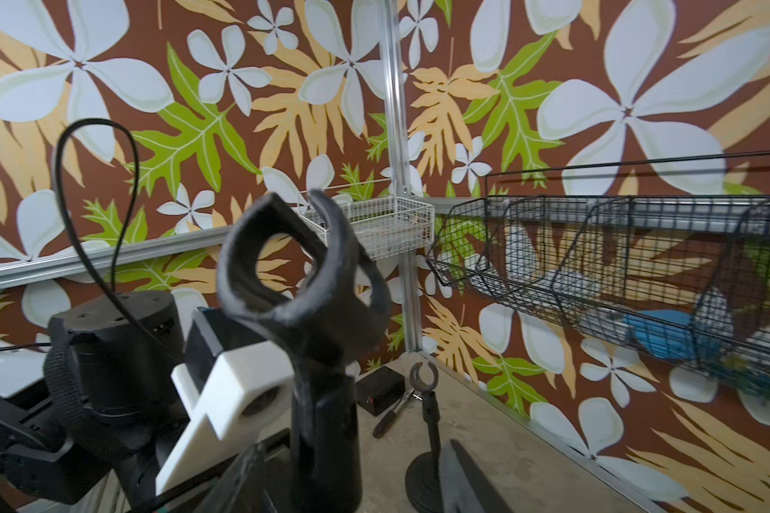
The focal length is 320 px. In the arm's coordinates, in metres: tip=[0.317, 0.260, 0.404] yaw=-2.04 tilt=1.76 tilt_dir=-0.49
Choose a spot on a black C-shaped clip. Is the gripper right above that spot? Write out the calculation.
Black C-shaped clip: at (321, 311)
Where the gripper would land: (352, 460)
Error right in the image ≈ -0.001 m
Error up in the image ≈ -0.014 m (measured in the arm's xy plane; from this camera angle, the point appears above the landing spot)
Image right, in the arm's axes = (cos(yaw), sin(yaw)) = (cos(-2.04), sin(-2.04)) = (-0.452, -0.892)
Image up, in the arm's axes = (-sin(yaw), cos(yaw)) = (0.892, -0.452)
Move = error right × image right + error up × image up = -0.001 × (-0.452, -0.892) + (-0.014) × (0.892, -0.452) = (-0.012, 0.007) m
Target = tip + move = (0.317, 0.260) + (-0.012, 0.007) = (0.305, 0.267) m
Distance to move = √((-0.012)² + 0.007²) = 0.014 m
Lined up (within 0.02 m)? 0.014 < 0.02, so yes
